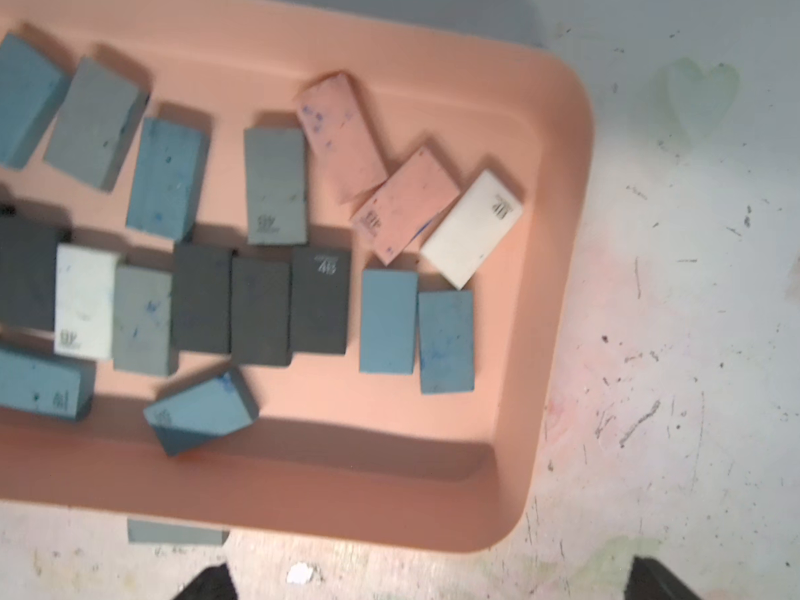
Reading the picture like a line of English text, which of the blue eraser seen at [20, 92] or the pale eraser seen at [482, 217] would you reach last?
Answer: the pale eraser
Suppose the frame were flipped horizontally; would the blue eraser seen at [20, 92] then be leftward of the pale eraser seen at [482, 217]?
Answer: no
